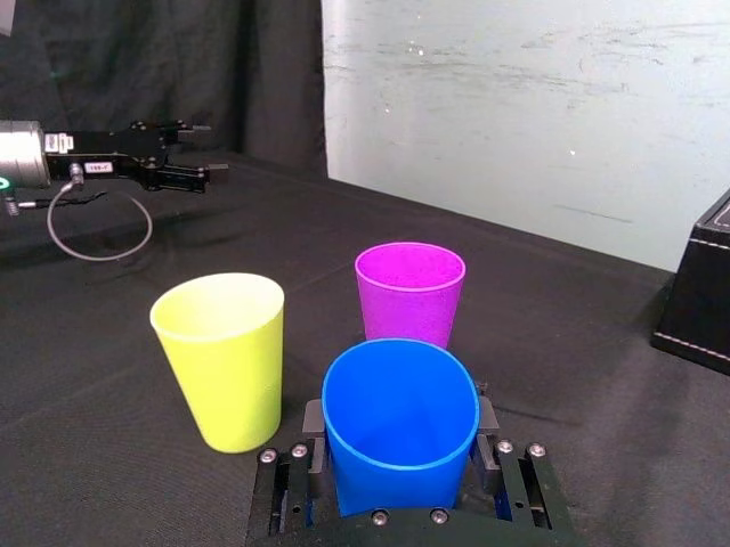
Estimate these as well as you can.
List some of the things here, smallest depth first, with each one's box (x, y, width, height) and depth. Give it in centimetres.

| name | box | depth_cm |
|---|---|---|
| yellow plastic cup | [149, 272, 135, 182] | 19.4 |
| purple plastic cup | [355, 242, 112, 107] | 23.8 |
| black leather box | [651, 191, 79, 183] | 30.0 |

